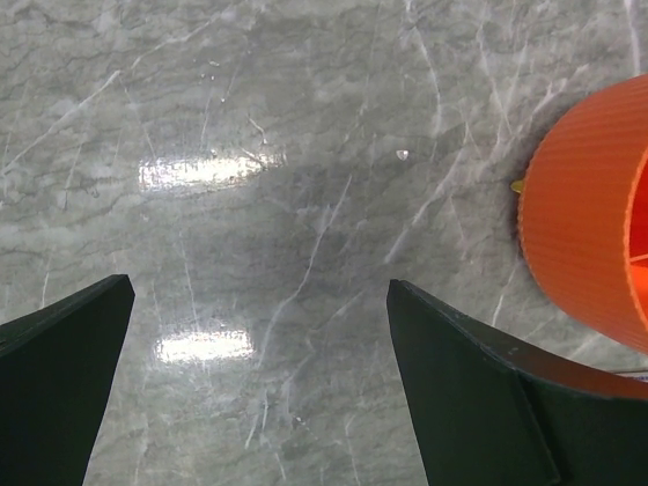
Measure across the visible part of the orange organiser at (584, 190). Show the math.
Actual size ≈ 11.5 cm
Edges: (583, 101), (583, 322)
Apparent size = 322 - 101 = 221 px
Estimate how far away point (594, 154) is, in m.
0.202
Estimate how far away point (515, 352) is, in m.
0.086
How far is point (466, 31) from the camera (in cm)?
26.6
